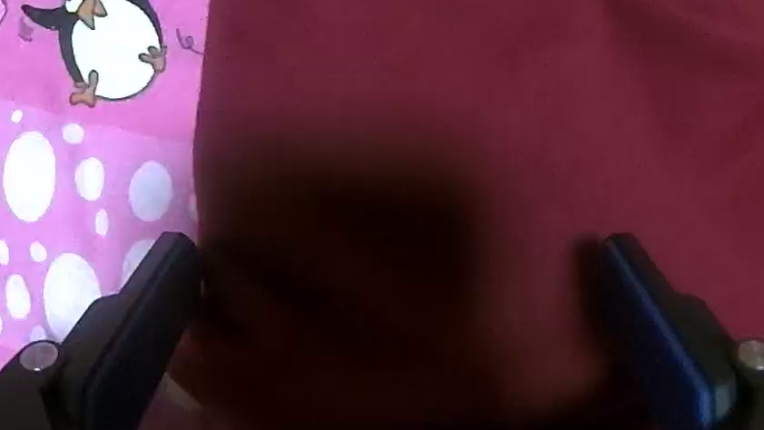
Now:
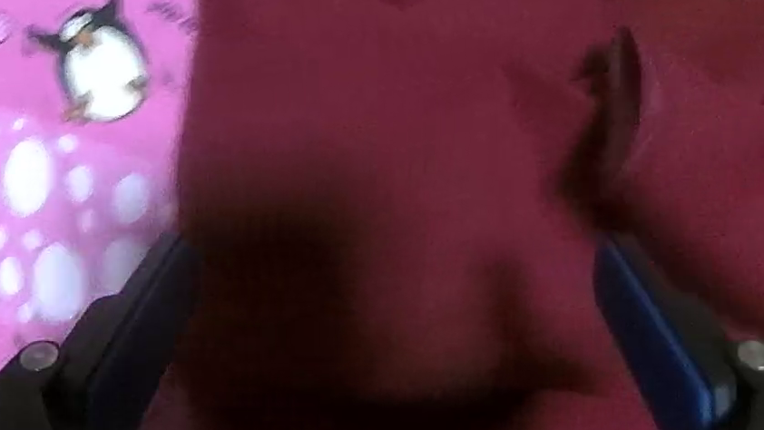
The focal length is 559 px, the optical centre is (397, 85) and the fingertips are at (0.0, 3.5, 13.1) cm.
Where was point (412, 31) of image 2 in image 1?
out of view
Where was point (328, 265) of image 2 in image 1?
[377, 246]
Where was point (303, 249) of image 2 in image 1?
[345, 227]
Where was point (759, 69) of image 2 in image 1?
out of view
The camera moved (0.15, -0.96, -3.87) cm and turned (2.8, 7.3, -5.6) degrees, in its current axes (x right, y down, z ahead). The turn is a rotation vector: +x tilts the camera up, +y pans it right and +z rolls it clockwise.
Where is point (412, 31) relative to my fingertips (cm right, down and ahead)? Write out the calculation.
In image 1: out of view, so can't triangulate
Depth ~ 19.6 cm
Right of the camera = (x - centre x) * depth / focal length = (412 - 397) * 19.6 / 559 = 0.5 cm
Down from the camera = (y - centre y) * depth / focal length = (31 - 85) * 19.6 / 559 = -1.9 cm
From the fingertips = (right, down, depth) - fingertips = (0.5, -1.9, 19.6) - (0.0, 3.5, 13.1) = (0.5, -5.4, 6.5) cm
Between the fingers? no
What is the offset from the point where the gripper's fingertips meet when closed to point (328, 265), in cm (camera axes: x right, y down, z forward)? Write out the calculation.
In image 1: (377, 246)
Lens distortion: too large to triangulate
Depth ~ 15.5 cm
Right of the camera ~ -2.0 cm
Down from the camera ~ 5.2 cm
From the fingertips = (right, down, depth) - fingertips = (-2.0, 5.2, 15.5) - (0.0, 3.5, 13.1) = (-2.0, 1.7, 2.4) cm
Between the fingers? no
